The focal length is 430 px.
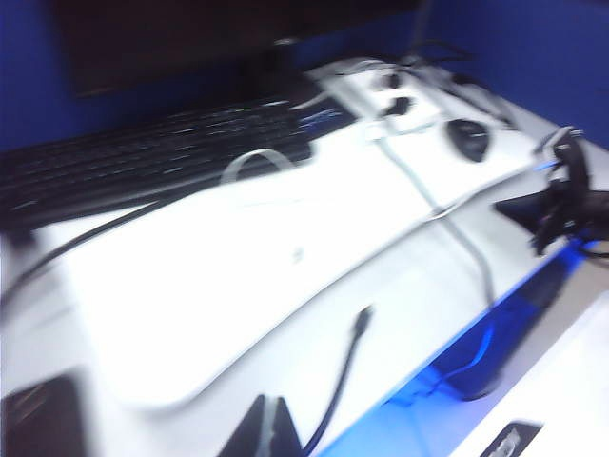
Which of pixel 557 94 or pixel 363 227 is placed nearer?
pixel 363 227

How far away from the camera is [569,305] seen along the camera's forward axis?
588 mm

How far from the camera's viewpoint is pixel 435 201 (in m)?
0.64

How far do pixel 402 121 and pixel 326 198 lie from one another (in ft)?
0.72

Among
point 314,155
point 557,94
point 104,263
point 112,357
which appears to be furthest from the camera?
point 557,94

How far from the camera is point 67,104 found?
64.5 centimetres

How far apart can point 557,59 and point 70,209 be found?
0.88 m

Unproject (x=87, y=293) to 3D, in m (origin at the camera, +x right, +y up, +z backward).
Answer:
(-0.258, -0.073, -0.497)

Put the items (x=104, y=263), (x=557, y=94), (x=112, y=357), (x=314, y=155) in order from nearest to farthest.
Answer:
1. (x=112, y=357)
2. (x=104, y=263)
3. (x=314, y=155)
4. (x=557, y=94)

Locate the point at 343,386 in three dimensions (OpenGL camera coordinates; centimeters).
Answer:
(3.5, -17.4, -48.2)

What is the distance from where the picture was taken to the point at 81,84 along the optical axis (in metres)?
0.52

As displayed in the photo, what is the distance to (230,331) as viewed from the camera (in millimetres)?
471

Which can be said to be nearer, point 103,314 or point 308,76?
point 103,314

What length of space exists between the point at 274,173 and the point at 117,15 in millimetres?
286

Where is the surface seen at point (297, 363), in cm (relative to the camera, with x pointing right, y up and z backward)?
(-1.8, -15.4, -49.9)

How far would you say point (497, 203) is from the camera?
599 mm

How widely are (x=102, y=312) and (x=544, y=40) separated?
2.942 ft

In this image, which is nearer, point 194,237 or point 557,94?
point 194,237

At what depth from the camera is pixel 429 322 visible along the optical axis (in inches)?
21.57

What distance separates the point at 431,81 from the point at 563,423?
0.77 meters

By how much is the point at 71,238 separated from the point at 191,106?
330mm

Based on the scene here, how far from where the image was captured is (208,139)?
2.150ft

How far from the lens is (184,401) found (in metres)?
0.42
